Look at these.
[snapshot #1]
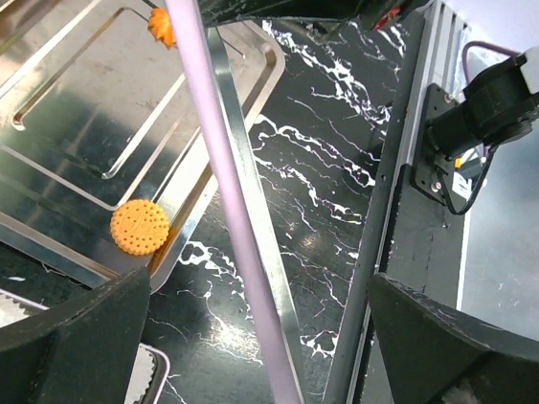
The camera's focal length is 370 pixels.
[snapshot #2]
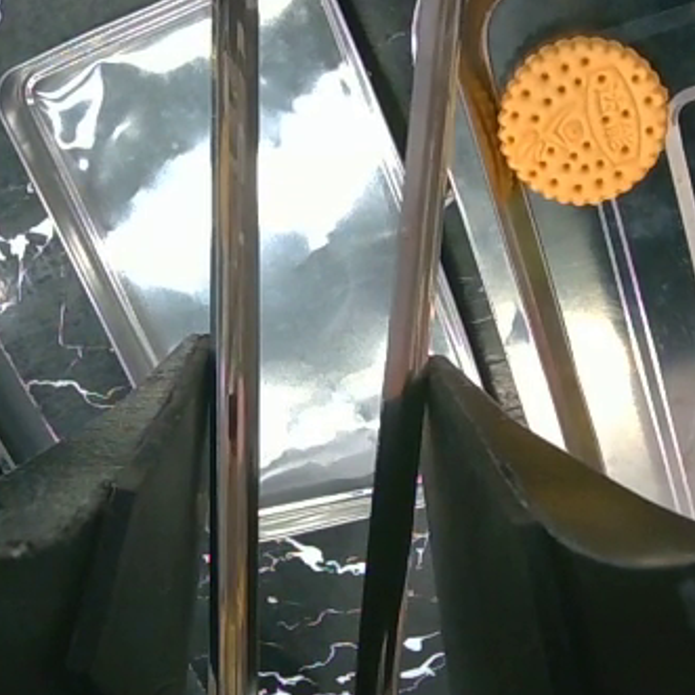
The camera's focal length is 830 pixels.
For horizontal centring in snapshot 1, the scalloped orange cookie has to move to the right.
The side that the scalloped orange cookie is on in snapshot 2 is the right.
